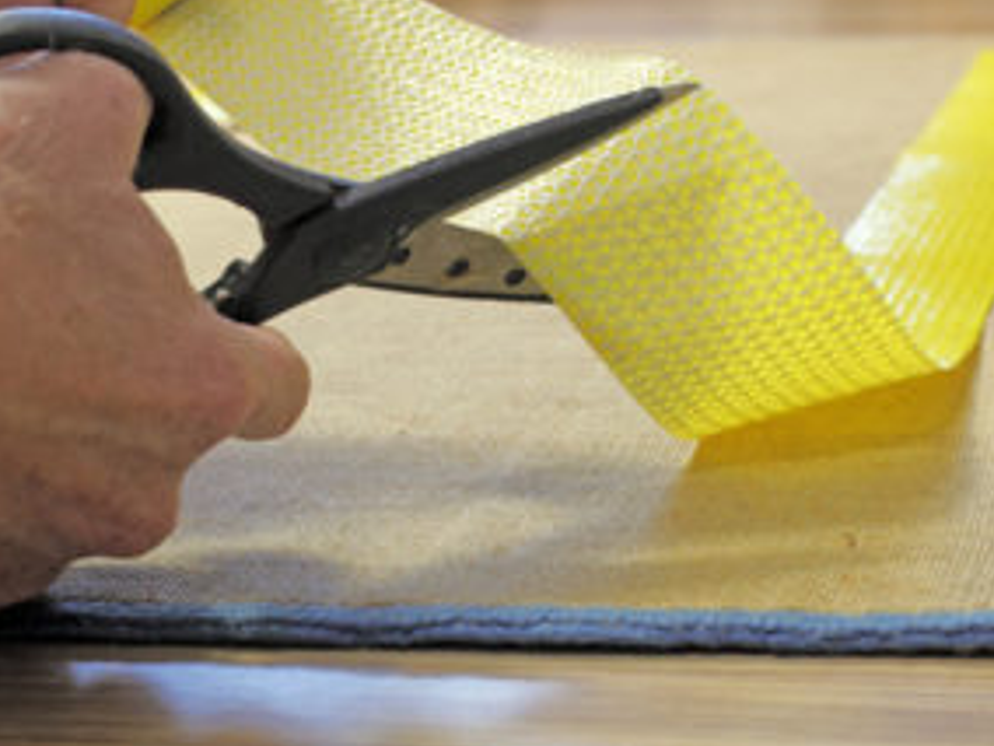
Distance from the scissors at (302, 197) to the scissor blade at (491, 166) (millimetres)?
Approx. 52 millimetres.
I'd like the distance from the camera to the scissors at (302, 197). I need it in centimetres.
Approx. 79.7 centimetres.
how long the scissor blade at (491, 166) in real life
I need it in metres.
Approx. 0.101 metres.
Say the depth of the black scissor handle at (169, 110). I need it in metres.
Approx. 0.770 metres.
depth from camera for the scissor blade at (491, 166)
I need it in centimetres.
Approx. 79.4 centimetres.
